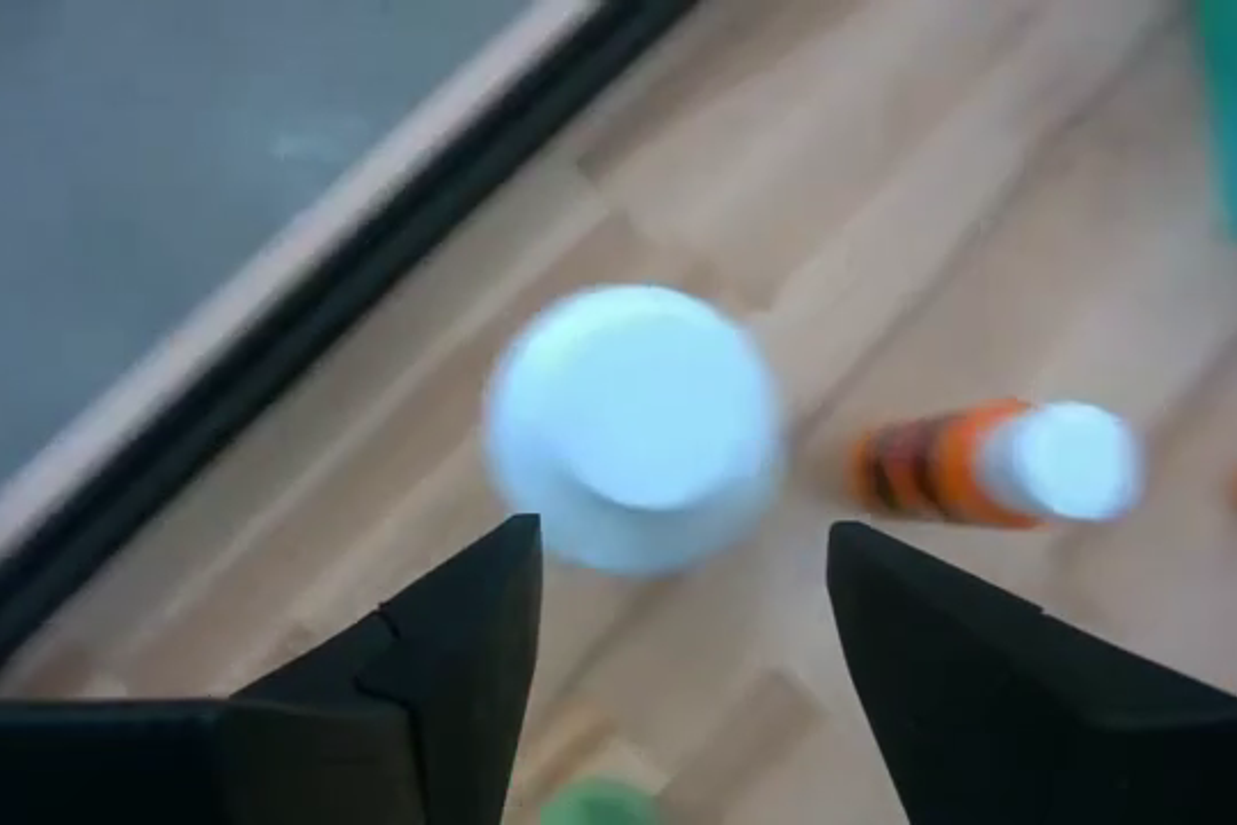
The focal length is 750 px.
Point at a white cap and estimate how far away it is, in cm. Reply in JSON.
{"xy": [1064, 454], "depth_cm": 16.7}
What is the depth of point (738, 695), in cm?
25.6
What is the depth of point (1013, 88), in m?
0.283
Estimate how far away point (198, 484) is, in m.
0.252
